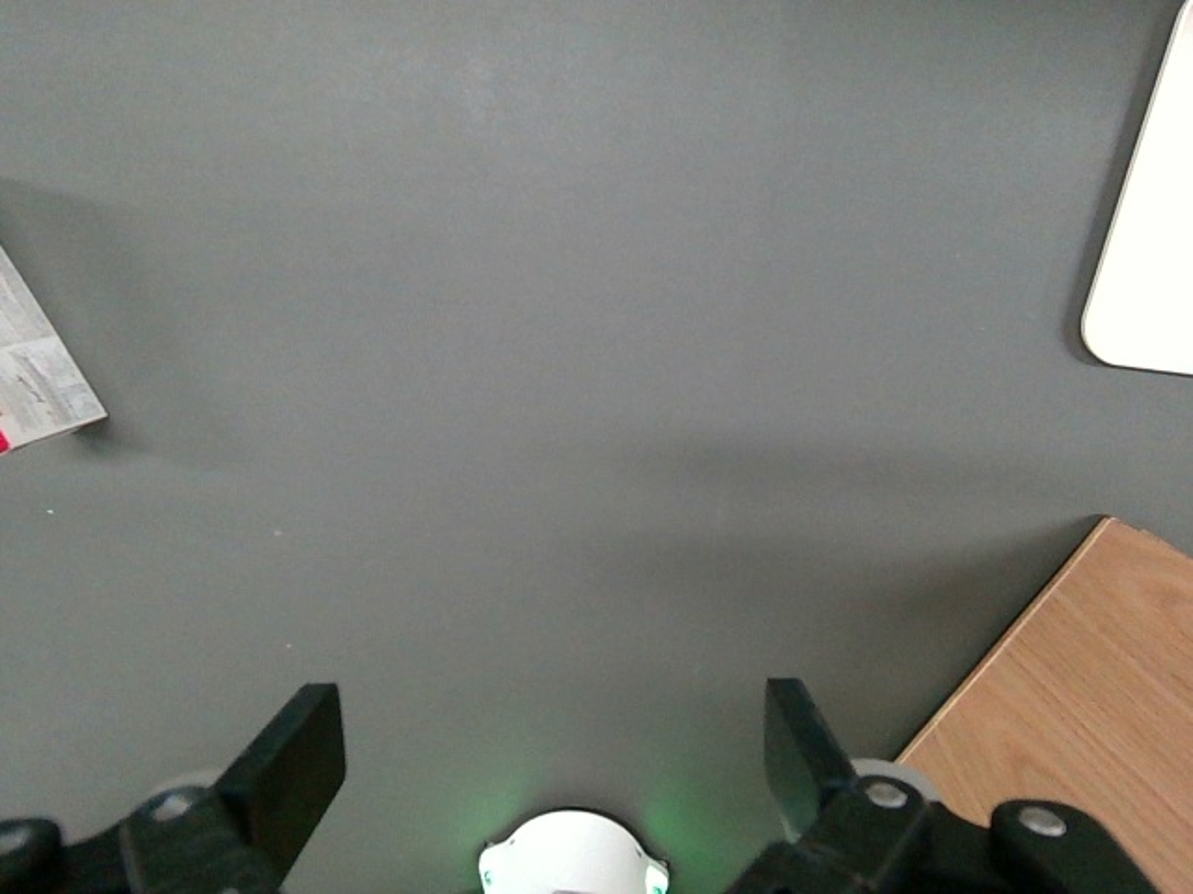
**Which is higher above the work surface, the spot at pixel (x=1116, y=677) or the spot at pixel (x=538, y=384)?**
The spot at pixel (x=1116, y=677)

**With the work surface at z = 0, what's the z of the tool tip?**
43.1 centimetres

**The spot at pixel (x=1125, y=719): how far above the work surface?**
16.5 centimetres

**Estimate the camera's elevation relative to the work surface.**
57.0 centimetres

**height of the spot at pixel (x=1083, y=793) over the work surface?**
18.7 centimetres

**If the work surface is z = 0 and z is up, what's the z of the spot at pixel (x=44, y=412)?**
5.7 centimetres

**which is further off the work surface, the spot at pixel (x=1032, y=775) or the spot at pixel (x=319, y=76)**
The spot at pixel (x=1032, y=775)

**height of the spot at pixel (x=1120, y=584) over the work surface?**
7.2 centimetres

